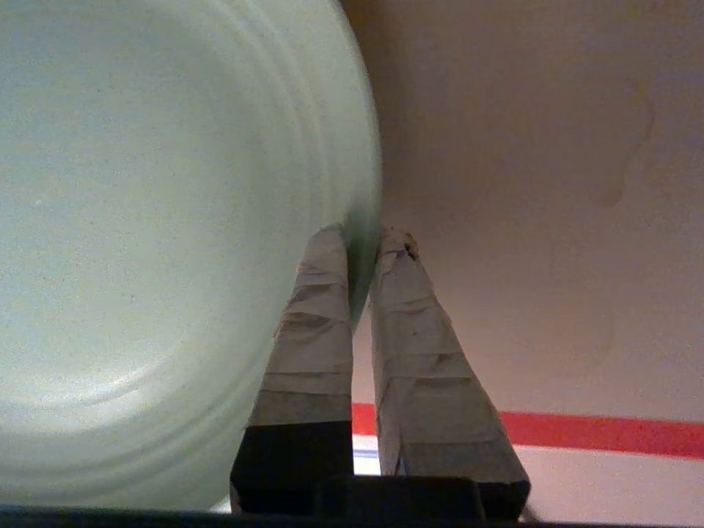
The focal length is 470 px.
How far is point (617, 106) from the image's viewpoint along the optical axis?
134 millimetres

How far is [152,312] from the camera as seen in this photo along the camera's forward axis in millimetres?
171

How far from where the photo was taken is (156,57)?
6.13 inches

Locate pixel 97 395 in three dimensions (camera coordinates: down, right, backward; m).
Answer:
(0.051, -0.099, -0.176)

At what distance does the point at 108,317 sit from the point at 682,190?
19.1 cm

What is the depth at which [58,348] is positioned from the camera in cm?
17.4

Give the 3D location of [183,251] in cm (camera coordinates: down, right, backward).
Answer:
(-0.4, -6.1, -16.7)

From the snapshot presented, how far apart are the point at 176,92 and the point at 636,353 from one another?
0.543ft

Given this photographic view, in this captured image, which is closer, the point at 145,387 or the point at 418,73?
the point at 418,73

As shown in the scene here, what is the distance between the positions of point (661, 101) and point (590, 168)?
26 mm

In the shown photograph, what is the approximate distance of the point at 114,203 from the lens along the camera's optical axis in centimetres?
16.4

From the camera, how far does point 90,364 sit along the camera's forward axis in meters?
0.17

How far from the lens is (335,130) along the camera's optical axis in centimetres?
13.5

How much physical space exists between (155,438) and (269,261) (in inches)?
3.15

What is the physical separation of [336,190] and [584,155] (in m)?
0.07

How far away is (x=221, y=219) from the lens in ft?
0.54

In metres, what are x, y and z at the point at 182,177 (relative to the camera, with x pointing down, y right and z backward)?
(-0.031, -0.060, -0.162)

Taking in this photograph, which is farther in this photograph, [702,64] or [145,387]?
[145,387]

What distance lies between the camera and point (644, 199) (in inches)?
5.27

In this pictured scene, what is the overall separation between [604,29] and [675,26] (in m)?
0.02
